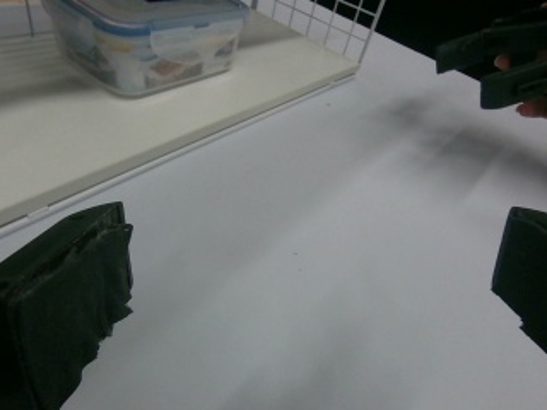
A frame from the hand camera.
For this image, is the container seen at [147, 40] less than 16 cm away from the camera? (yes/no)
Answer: no
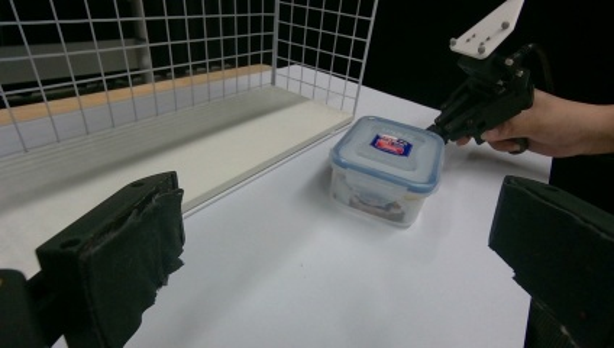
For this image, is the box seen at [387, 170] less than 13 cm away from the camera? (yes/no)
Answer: no
